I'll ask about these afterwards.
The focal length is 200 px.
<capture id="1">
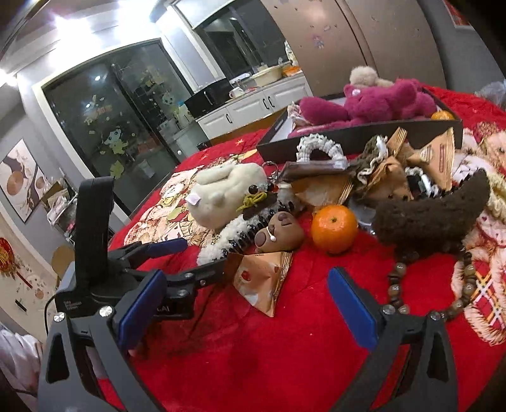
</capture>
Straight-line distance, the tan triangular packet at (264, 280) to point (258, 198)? 8.1 centimetres
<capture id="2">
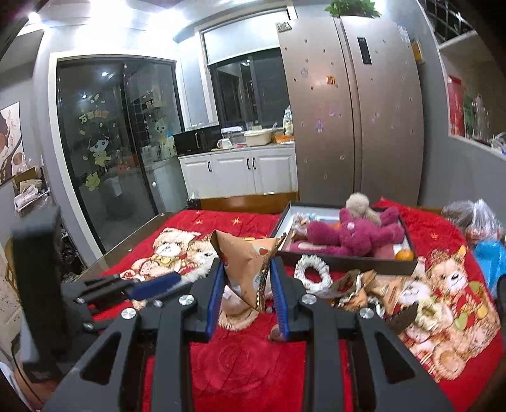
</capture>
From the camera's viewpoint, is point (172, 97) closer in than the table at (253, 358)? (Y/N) N
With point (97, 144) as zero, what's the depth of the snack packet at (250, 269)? -112.5 centimetres
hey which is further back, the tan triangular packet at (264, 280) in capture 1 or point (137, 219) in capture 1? point (137, 219) in capture 1
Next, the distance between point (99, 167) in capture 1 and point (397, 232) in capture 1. 181.7 centimetres
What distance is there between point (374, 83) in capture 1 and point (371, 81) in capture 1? 0.6 centimetres
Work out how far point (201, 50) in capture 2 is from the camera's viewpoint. 167.2 centimetres
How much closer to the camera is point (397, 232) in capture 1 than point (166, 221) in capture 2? 52.7 centimetres
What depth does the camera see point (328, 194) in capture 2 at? 121.8 centimetres
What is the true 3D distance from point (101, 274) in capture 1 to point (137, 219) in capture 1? 38.1 centimetres
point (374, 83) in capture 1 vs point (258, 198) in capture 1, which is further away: point (374, 83) in capture 1
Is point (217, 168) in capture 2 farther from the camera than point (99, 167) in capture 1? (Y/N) Y
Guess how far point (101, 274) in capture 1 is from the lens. 11.0 centimetres
